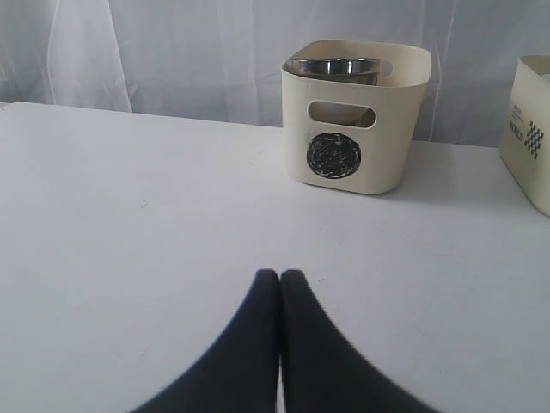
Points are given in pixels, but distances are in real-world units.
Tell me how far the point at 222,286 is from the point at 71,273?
0.498 feet

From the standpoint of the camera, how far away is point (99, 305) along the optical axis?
386mm

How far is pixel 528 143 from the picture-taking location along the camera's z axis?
60.2 centimetres

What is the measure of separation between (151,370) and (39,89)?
34.68 inches

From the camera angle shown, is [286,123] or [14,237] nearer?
[14,237]

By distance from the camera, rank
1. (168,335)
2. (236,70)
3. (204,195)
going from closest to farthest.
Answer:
(168,335) < (204,195) < (236,70)

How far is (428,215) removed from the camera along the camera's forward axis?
551 millimetres

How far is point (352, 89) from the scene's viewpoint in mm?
529

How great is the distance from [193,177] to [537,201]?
474 millimetres

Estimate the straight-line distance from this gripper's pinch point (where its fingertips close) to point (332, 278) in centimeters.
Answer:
32.4

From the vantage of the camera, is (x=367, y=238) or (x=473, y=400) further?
(x=367, y=238)

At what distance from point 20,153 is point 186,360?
21.61 inches

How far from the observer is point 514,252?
48.6 centimetres

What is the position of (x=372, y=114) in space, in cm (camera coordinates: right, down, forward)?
(12.7, -9.3, 54.5)

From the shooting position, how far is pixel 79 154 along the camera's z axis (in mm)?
690

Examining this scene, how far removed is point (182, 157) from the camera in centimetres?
69.6

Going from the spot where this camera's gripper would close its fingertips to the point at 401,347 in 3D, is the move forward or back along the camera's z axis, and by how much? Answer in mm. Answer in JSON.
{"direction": "forward", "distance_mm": 237}

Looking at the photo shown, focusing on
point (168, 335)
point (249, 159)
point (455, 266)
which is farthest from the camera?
point (249, 159)

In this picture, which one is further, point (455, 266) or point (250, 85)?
point (250, 85)

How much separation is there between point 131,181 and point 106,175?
0.043m

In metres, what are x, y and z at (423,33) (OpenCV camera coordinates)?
(0.265, -0.271, 0.755)

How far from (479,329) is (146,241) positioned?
34.8cm

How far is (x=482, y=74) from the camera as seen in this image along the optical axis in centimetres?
76.1

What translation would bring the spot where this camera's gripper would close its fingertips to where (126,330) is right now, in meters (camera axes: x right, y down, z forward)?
(-0.126, 0.089, 0.241)

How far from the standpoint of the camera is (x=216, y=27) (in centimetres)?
82.1

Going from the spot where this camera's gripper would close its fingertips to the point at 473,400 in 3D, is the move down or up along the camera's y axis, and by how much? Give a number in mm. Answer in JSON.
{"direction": "down", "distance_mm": 125}

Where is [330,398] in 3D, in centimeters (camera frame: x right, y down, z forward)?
(0.8, 3.1, 6.2)
